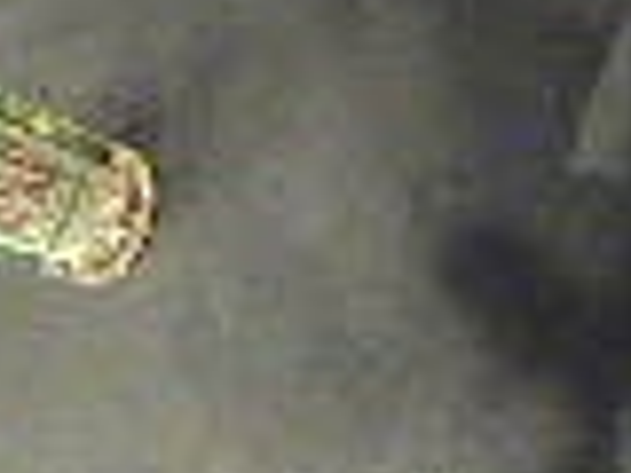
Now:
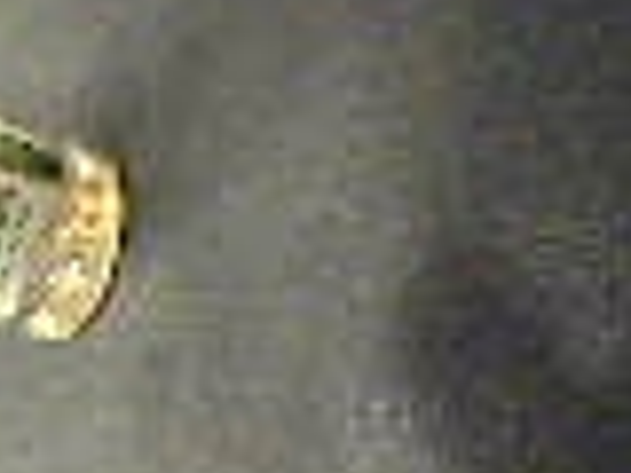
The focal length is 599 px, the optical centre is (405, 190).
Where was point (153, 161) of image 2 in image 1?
[170, 153]
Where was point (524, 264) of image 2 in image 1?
[438, 216]
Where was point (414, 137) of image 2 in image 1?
[372, 144]
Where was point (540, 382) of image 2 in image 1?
[447, 279]
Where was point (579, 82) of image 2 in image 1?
[471, 115]
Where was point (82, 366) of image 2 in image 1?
[116, 306]
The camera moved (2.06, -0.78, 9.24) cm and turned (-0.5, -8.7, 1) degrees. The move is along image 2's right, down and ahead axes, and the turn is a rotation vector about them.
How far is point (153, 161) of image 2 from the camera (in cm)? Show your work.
In image 1: (170, 153)
Lens distortion: too large to triangulate
Depth ≈ 20.7 cm
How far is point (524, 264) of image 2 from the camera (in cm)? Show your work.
In image 1: (438, 216)
Lens distortion: small
With the camera's turn undone = (438, 216) rotated by (0.5, 8.7, -1) degrees = (531, 210)
Parallax in y = 210 − 264 = -54 px
Pixels from centre = 210 − 190 = 20 px
Depth = (focal length × move down − pixels from centre × move ahead) / parallax = (599 × (-0.78) − 20 × 9.24) / (-54) = (-467.22 − 184.8) / (-54) = -652.02 / (-54) = 12.1 cm
